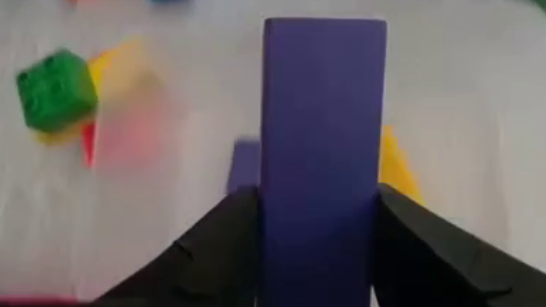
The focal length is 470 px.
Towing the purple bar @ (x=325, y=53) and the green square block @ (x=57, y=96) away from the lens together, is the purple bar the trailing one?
yes
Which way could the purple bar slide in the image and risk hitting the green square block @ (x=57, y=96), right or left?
left
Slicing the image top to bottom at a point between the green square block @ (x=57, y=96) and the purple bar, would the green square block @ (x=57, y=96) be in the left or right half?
left
